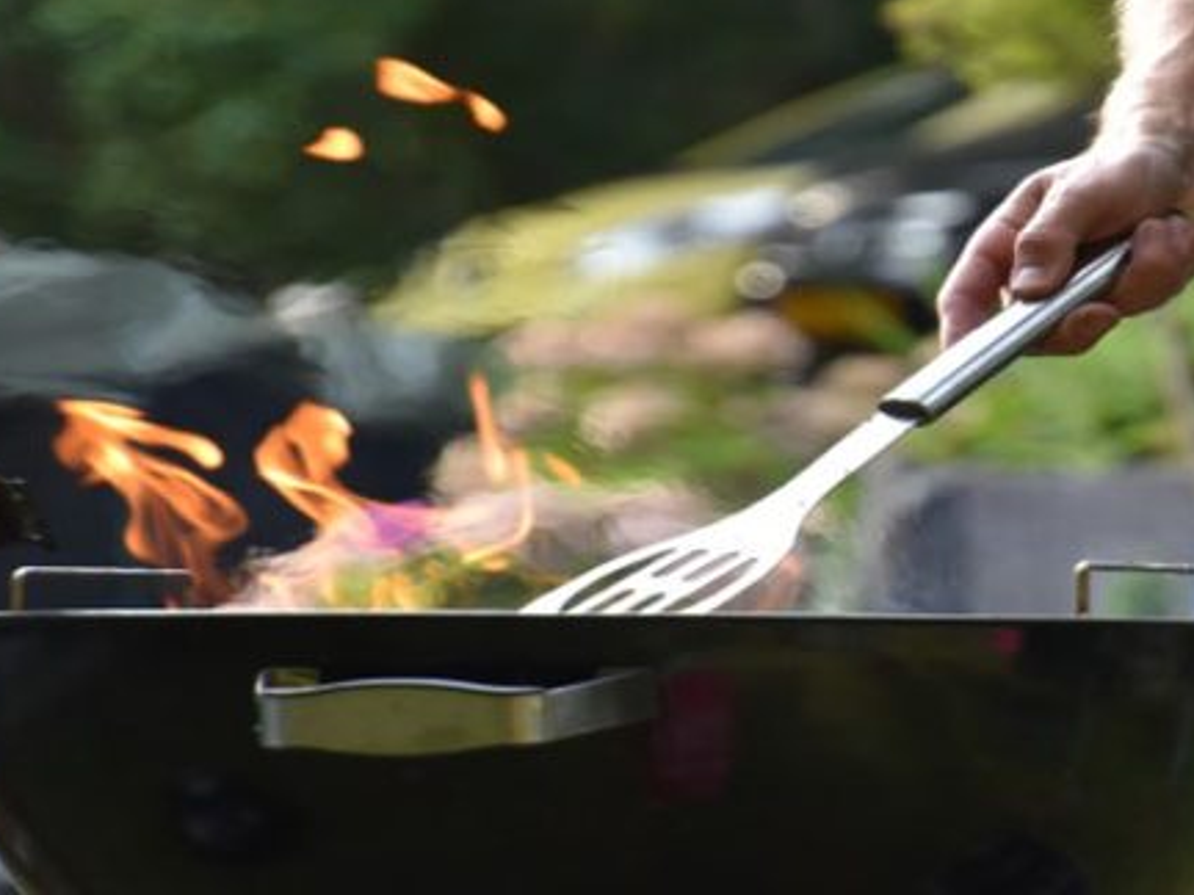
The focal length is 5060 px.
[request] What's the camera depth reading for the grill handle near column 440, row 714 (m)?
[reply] 1.90 meters
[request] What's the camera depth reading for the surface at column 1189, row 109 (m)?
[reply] 2.35 meters
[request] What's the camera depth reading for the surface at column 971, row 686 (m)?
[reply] 1.95 meters
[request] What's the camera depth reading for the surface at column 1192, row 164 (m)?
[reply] 2.32 meters
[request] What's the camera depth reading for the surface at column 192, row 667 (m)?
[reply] 1.95 meters
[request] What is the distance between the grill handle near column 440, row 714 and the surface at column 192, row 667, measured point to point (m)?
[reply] 0.12 meters
